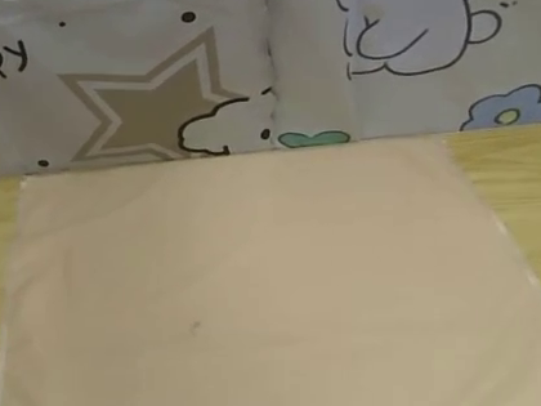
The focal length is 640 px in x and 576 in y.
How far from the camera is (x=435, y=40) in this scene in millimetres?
694

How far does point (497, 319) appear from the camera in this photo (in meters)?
0.645

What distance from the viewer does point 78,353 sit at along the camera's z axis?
584mm

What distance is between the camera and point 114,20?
1.915 feet

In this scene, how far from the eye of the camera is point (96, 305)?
62.0 centimetres

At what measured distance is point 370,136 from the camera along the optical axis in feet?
2.581

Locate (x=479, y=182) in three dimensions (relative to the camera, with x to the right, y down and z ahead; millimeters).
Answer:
(205, -27, 750)

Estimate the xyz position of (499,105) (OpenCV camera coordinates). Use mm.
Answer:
(235, -120, 777)

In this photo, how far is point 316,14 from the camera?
62.8 cm

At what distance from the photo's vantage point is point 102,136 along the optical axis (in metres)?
0.699

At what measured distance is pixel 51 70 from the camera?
608mm
